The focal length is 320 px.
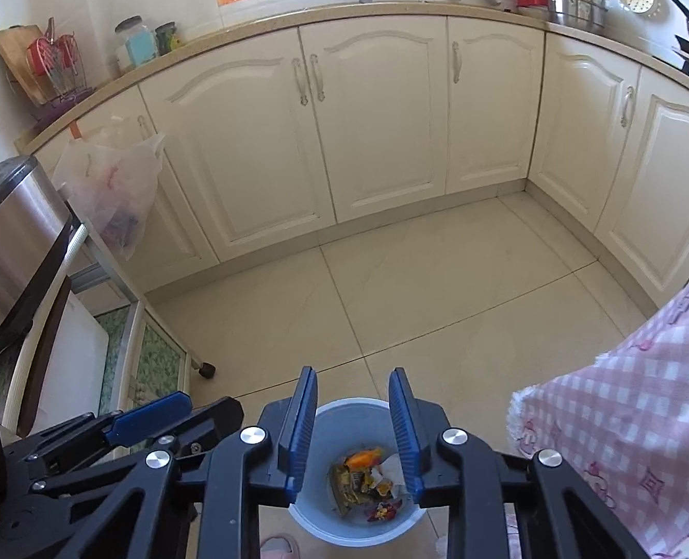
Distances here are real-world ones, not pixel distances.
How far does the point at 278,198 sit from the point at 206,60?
489mm

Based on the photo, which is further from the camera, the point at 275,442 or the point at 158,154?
the point at 158,154

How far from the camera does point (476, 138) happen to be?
0.990 meters

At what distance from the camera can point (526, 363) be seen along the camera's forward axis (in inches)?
28.96

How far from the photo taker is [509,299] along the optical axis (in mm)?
882

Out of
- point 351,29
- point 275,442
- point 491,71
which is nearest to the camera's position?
point 275,442

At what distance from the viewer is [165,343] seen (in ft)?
2.228

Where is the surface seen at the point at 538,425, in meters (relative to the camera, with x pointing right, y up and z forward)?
(0.229, -0.169, 0.295)

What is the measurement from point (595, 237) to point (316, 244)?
3.455 ft

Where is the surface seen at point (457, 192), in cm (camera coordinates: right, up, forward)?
(43.4, 34.2, 115.1)

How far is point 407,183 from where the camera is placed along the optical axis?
3.480 ft

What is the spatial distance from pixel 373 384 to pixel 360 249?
0.504 meters

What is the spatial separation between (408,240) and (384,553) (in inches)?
37.94

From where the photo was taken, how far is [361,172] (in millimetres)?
982

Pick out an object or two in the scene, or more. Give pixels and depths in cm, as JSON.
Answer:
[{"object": "blue waste bin", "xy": [299, 518], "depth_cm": 36.3}]

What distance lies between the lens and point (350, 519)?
1.755 feet

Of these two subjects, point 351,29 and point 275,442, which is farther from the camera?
point 351,29

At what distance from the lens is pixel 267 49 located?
63.0 centimetres
